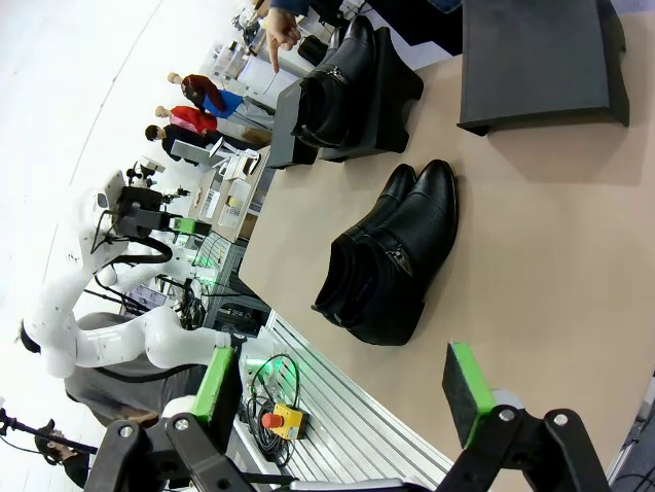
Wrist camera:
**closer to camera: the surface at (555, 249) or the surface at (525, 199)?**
The surface at (555, 249)

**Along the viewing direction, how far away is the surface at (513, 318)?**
Roughly 0.362m

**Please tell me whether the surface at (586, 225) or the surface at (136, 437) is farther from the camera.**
The surface at (586, 225)

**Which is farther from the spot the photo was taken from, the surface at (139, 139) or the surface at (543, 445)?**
The surface at (139, 139)

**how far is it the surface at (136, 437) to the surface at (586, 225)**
Roughly 0.401m

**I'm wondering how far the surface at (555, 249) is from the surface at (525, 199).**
Roughly 0.080m

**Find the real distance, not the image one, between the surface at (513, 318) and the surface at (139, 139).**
Roughly 3.222m

